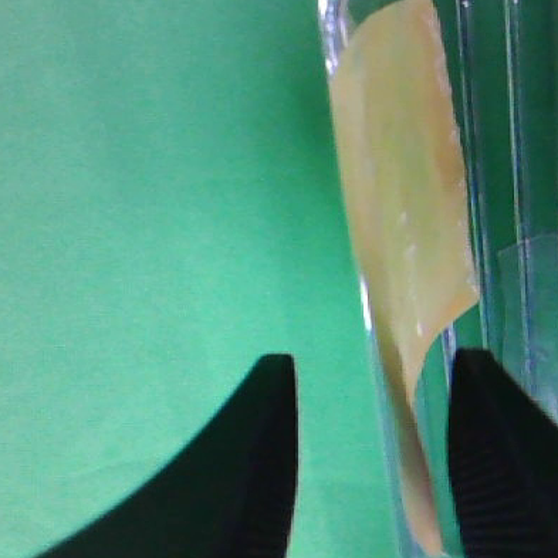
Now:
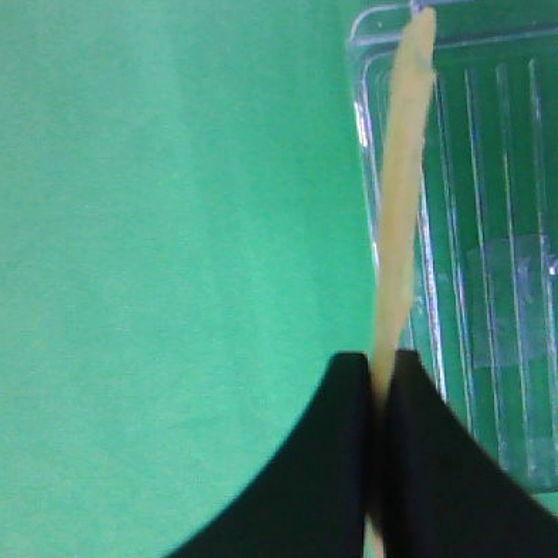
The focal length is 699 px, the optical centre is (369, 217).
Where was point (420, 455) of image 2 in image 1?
on the gripper
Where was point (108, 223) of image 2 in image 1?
out of view
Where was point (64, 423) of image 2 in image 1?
out of view
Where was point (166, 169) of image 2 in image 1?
[60, 139]
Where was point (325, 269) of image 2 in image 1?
[298, 275]
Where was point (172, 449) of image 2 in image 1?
[106, 496]
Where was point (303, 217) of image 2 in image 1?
[263, 206]
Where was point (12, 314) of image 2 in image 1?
out of view
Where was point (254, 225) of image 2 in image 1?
[194, 216]
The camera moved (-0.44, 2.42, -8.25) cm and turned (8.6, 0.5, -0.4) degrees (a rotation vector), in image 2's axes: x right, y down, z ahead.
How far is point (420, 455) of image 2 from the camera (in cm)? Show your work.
Match in image 1: it moves with the camera, so can't triangulate
Estimated depth ~ 8.4 cm
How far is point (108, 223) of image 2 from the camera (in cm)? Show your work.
Match in image 1: out of view, so can't triangulate
Estimated depth ~ 26.7 cm
